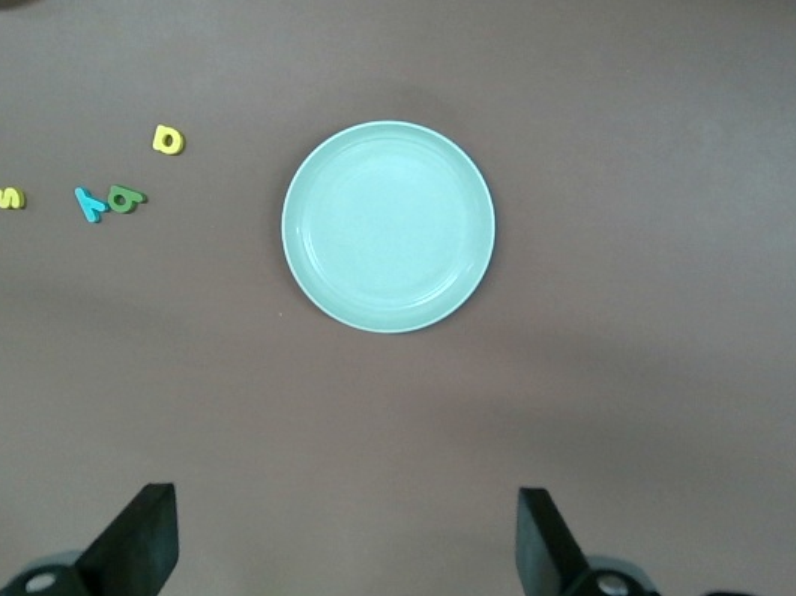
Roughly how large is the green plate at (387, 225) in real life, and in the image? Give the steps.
Physical size ~ 20.0 cm
Edge pixels: (282, 227), (495, 227)
Size in the image = 495 - 282 = 213 px
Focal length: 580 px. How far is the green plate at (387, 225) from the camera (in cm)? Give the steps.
Depth = focal length * physical size / size in the image = 580 * 20.0 / 213 = 54.5 cm
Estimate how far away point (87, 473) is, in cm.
63.6
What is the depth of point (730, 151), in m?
0.544
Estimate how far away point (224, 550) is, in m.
0.652
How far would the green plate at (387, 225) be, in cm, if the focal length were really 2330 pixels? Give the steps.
Depth = focal length * physical size / size in the image = 2330 * 20.0 / 213 = 218.8 cm
